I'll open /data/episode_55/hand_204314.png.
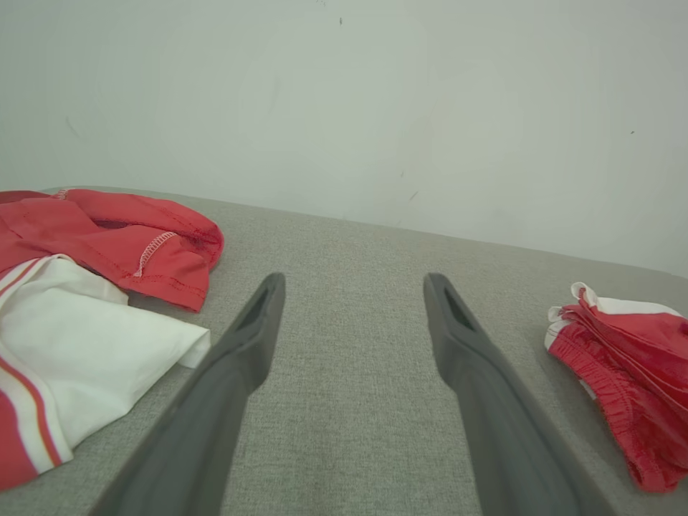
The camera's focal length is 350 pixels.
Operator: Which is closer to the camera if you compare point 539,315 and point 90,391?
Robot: Point 90,391.
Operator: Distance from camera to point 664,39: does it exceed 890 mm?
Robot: No.
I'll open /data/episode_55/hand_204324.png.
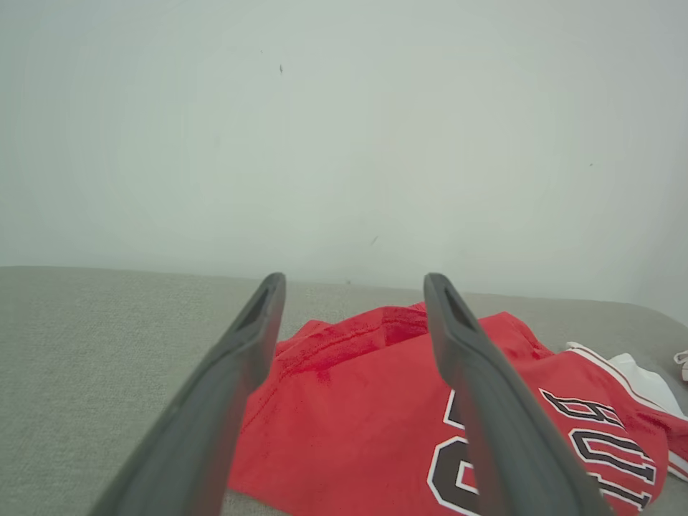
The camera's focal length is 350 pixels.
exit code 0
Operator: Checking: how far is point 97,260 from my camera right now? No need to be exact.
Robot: 543 mm.
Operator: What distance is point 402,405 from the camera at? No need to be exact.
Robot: 233 mm.
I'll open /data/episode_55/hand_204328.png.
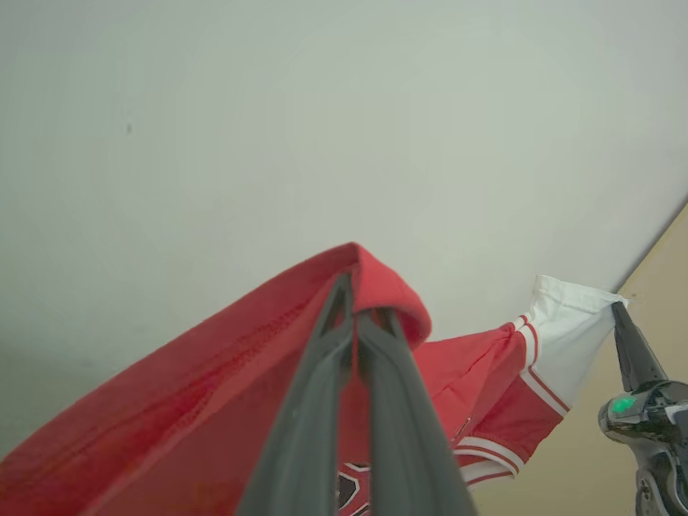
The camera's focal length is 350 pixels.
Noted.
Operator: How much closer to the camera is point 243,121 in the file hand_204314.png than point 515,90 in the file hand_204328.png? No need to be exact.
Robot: 184 mm.
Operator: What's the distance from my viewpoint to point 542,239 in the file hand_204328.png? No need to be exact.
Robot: 788 mm.
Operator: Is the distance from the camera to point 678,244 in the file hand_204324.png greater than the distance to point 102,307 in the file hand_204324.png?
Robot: Yes.
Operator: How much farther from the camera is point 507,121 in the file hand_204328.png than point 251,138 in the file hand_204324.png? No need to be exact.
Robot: 255 mm.
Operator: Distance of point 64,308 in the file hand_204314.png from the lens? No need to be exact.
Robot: 188 mm.
